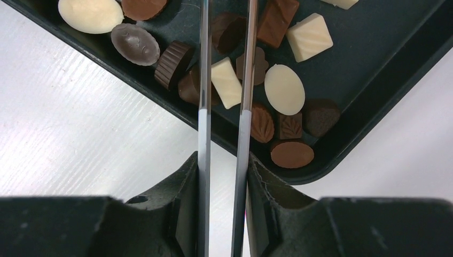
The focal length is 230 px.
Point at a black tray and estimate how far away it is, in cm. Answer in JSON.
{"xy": [392, 34], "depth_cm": 17.6}
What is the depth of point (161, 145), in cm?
20.5
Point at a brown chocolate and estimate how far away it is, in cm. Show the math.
Location: (279, 23)
Endpoints: (263, 13), (288, 25)
Span in pixels = sqrt((288 - 263)**2 + (25 - 13)**2) = 28 px
Physical span ~ 2.0 cm
Depth = focal length * physical span / span in pixels = 230 * 2.0 / 28 = 16.4 cm
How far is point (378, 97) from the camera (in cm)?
17.7
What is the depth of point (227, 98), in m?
0.176
